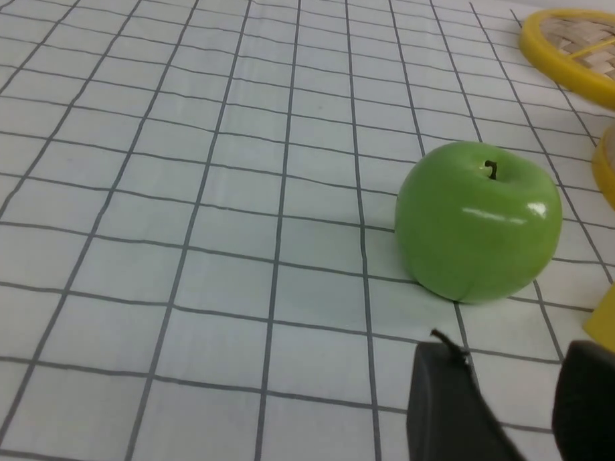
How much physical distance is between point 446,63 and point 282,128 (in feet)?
0.685

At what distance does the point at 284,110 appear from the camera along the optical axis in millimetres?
426

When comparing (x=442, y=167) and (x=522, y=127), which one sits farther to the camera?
(x=522, y=127)

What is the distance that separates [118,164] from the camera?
1.130 ft

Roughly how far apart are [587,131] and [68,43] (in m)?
0.404

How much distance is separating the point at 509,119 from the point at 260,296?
28.9cm

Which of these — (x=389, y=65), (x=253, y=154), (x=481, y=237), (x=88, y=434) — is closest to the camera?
(x=88, y=434)

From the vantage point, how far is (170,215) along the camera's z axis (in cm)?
32.0

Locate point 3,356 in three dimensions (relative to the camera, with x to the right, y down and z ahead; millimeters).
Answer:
(-122, 51, 237)

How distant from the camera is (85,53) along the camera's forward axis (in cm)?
43.4

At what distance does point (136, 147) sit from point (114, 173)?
3.0cm

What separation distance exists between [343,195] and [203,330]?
5.33 inches

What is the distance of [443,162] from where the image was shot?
28.5 centimetres

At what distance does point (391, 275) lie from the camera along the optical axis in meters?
0.318

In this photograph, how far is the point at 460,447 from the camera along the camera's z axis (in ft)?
0.276

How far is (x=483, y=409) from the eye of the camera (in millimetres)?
94

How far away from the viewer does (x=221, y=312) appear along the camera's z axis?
0.907 ft

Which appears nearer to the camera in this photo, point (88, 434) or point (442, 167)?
point (88, 434)

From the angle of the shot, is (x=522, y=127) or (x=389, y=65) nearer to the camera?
(x=522, y=127)

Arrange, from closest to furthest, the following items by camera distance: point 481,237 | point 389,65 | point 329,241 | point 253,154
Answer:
1. point 481,237
2. point 329,241
3. point 253,154
4. point 389,65

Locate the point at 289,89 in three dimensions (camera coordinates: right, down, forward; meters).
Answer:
(-0.014, -0.105, 0.451)

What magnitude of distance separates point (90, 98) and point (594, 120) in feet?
1.297

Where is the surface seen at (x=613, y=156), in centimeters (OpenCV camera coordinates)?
(20.7, -5.0, 42.4)
